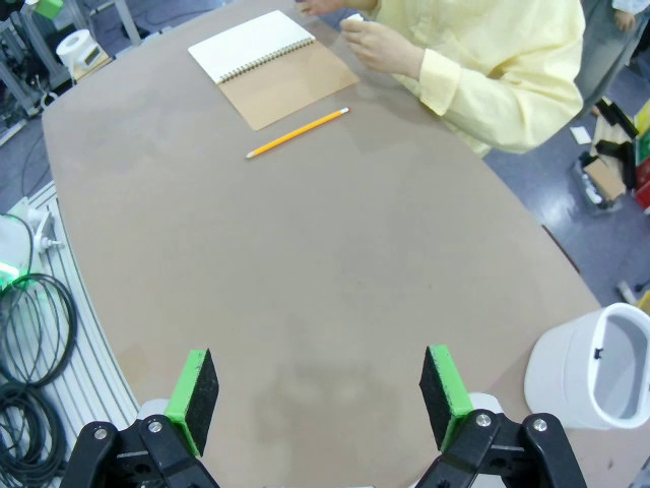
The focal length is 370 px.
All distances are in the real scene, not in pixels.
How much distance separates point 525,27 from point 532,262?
0.35 m

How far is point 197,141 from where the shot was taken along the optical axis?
0.53m

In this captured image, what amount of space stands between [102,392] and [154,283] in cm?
25.9

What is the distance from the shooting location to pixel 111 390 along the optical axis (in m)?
0.51

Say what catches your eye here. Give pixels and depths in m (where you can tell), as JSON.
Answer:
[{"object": "white tub", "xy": [599, 367]}, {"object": "bare table", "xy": [306, 264], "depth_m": 0.462}]

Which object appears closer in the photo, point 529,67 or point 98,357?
point 529,67

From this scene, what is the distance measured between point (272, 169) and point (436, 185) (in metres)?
0.23

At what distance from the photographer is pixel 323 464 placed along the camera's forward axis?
1.231 feet

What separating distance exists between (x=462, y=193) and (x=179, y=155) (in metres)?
0.43

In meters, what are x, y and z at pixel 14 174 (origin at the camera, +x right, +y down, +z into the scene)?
(-1.790, -0.457, 1.537)

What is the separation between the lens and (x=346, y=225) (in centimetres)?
48.3

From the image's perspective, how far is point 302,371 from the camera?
41.5 cm

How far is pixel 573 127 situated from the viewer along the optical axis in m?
1.75

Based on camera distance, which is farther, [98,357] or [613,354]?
[98,357]

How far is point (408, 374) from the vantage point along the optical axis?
415 millimetres

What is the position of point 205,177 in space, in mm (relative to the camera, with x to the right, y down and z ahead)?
(-174, -111, 507)

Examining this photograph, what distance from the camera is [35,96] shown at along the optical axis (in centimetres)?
159.8

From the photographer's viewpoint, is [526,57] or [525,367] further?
[526,57]
